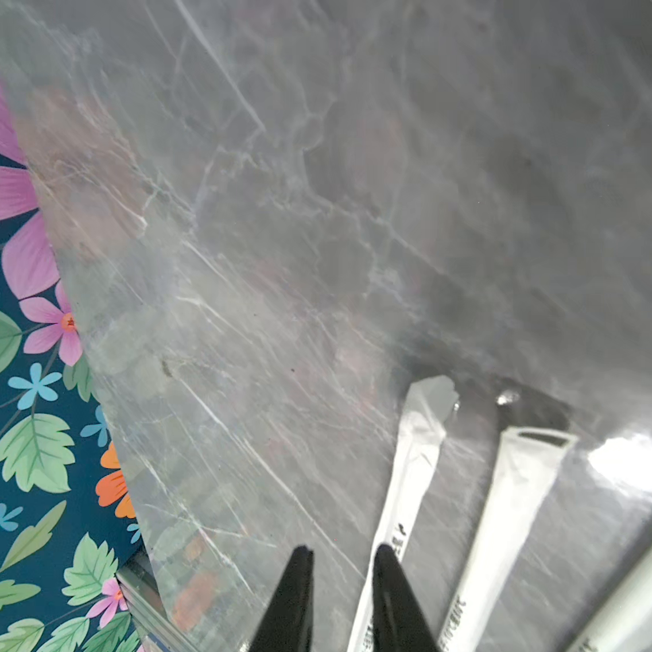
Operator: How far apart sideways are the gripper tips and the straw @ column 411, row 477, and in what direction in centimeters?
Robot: 2.0 to the right
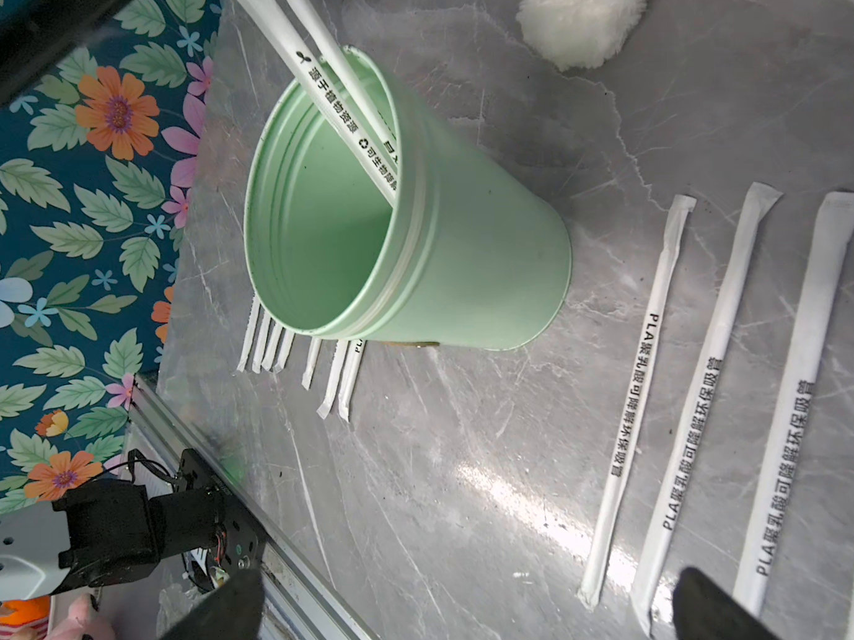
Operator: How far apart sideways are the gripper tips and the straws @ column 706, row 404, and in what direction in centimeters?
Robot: 13.0 to the right
